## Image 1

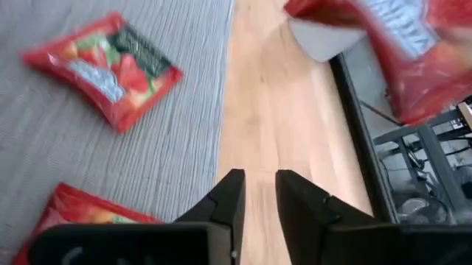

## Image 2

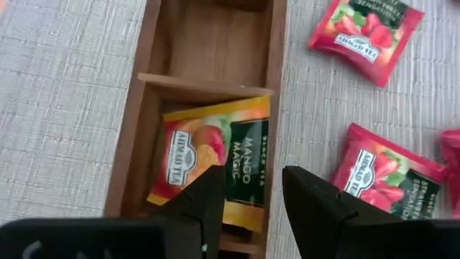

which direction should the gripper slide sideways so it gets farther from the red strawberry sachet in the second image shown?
left
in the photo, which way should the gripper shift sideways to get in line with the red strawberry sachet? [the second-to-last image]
left
